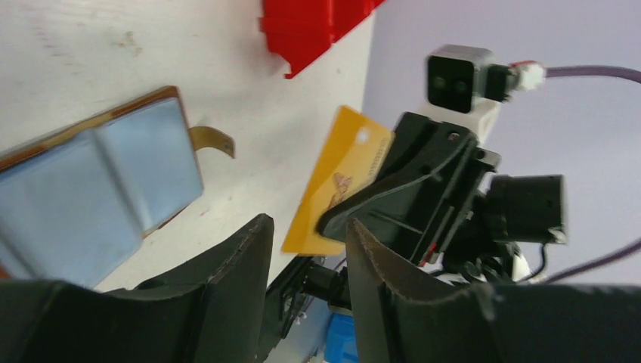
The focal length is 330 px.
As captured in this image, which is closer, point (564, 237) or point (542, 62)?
point (564, 237)

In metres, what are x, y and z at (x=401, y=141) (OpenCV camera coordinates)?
(0.059, -0.031, 0.234)

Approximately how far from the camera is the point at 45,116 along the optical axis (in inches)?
7.06

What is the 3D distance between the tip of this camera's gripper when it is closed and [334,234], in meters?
0.045

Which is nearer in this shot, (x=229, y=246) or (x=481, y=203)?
(x=229, y=246)

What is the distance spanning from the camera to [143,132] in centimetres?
23.1

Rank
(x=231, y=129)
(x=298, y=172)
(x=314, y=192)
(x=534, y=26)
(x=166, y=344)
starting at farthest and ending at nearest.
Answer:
(x=534, y=26), (x=298, y=172), (x=231, y=129), (x=314, y=192), (x=166, y=344)

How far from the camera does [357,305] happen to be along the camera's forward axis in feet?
0.351

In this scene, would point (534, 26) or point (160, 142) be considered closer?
point (160, 142)

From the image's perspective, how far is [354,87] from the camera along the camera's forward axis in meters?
0.674

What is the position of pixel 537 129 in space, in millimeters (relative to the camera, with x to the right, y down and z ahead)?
(441, -113, 654)

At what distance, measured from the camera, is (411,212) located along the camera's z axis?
228 mm

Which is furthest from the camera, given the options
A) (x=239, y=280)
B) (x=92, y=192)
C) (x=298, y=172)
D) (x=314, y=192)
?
(x=298, y=172)

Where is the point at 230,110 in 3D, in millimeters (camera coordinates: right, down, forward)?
(-88, -76, 326)

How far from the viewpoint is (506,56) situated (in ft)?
2.079

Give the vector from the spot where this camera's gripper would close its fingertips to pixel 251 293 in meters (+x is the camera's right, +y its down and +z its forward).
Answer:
(-0.018, 0.019, -0.039)

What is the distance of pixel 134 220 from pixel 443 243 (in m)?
0.225

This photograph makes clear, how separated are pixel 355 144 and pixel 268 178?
0.878 feet

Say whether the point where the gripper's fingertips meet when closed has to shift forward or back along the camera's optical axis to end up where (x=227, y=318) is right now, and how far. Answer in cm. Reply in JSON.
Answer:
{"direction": "back", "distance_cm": 6.6}

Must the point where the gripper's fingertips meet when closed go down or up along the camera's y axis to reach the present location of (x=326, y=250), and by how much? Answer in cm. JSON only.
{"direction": "down", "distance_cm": 2.2}

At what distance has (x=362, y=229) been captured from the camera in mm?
122

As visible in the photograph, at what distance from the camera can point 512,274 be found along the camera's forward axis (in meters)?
0.334

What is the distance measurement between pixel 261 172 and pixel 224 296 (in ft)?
1.110

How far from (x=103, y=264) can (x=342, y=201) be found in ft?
0.560

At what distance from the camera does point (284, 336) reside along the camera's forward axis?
2.068 ft

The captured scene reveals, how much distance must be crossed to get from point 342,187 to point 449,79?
5.00 inches

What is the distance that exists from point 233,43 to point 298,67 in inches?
2.97
